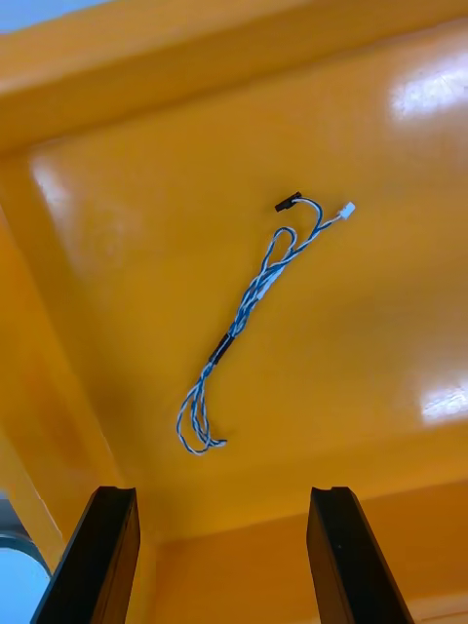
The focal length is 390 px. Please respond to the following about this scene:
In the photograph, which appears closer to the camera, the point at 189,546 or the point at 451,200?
the point at 451,200

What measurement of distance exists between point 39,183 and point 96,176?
1.13 inches

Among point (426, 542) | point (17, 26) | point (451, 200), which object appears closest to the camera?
point (17, 26)

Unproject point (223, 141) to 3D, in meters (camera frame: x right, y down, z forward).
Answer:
(-0.001, -0.082, 0.186)

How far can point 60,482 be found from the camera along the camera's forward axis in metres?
0.19

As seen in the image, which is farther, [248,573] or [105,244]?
[248,573]

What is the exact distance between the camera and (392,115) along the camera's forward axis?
0.18 meters

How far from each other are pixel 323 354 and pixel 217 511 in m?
0.14

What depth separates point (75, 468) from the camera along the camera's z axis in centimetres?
20.8

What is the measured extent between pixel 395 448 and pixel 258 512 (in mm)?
102

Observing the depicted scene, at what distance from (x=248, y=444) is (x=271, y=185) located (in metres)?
0.16

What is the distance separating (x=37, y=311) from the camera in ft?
0.68

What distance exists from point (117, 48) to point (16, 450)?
0.16 meters

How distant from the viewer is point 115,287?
0.21m

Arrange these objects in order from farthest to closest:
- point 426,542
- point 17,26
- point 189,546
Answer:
point 189,546, point 426,542, point 17,26

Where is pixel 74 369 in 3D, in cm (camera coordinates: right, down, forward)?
(-8.8, 3.3, 22.4)

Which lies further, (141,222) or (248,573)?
(248,573)

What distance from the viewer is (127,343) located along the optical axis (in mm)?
220

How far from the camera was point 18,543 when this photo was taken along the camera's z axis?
24.3 cm

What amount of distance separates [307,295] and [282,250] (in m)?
0.03

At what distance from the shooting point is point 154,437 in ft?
0.79

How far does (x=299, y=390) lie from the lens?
0.23 metres

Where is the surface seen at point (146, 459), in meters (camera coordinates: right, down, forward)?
(-0.051, 0.095, 0.247)
